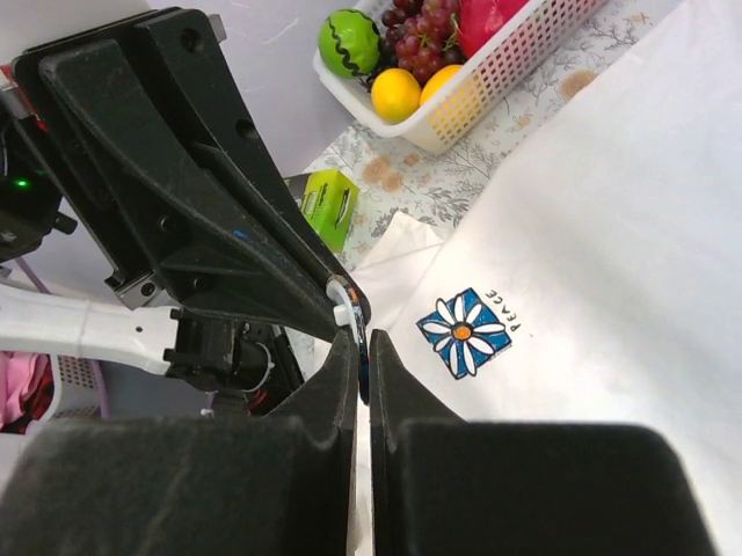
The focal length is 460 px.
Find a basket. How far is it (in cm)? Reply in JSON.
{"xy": [75, 399], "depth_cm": 73.6}
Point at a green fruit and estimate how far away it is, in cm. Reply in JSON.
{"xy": [349, 35], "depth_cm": 55.4}
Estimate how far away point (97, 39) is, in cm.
13.9
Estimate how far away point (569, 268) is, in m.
0.426
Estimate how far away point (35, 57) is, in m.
0.130
